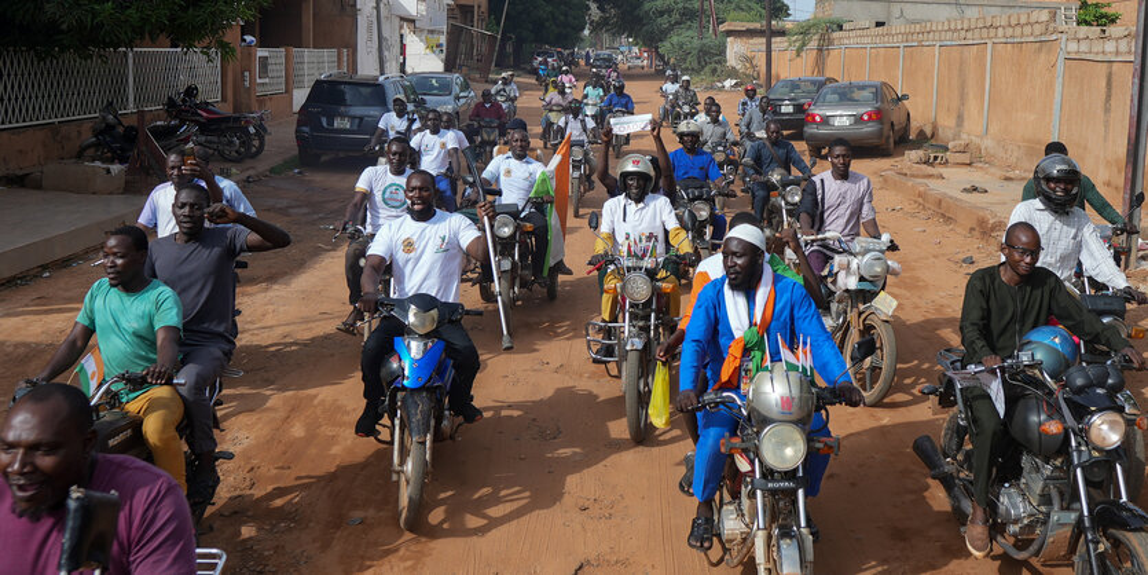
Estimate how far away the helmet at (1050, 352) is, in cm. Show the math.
Endpoints: (1031, 330), (1071, 367)
True size ≈ 25.2 cm
Apparent size = √((1071 - 1031)² + (367 - 330)²) = 54 px
Focal length ≈ 1060 px
Distance from the camera = focal length · true size / apparent size = 1060 · 25.2 / 54 = 494.7 cm
